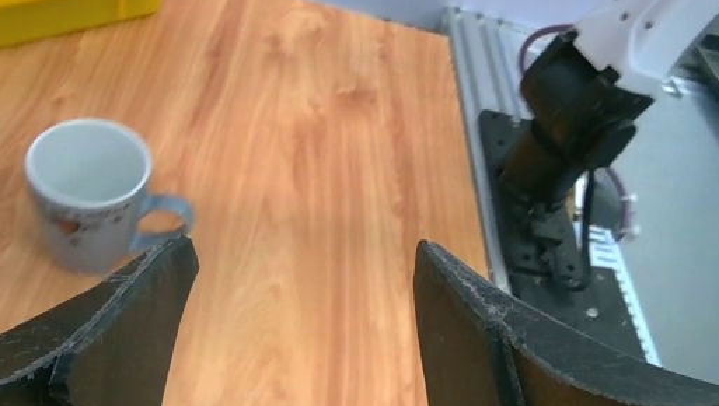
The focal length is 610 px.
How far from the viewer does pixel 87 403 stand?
8.1 centimetres

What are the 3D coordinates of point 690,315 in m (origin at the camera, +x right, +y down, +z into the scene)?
(0.279, 0.095, 0.544)

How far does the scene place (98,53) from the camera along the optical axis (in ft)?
1.713

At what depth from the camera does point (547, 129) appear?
1.647ft

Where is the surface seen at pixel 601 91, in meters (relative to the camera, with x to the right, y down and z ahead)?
(0.175, -0.081, 0.454)

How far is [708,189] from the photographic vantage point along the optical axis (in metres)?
0.686

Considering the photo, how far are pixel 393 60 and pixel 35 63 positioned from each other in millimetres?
361

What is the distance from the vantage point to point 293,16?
66.2 cm

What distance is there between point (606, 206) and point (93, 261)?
45.8 centimetres

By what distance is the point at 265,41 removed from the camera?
0.616 metres

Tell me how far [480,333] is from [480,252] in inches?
16.79

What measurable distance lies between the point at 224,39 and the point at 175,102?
0.375ft

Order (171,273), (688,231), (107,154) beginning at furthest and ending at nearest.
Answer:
(688,231) > (107,154) > (171,273)

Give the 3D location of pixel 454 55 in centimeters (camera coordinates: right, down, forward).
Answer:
(10.9, -17.3, 71.5)

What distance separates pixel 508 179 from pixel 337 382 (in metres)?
0.260

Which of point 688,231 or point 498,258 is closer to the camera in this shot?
point 498,258

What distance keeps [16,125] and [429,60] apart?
0.434m

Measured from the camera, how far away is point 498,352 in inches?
3.50

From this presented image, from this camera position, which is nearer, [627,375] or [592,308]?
[627,375]

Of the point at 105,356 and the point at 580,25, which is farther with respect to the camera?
the point at 580,25

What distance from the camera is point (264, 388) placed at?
377 millimetres

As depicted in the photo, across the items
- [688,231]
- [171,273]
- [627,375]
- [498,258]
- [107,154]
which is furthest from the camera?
[688,231]

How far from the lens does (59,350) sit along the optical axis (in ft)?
0.257
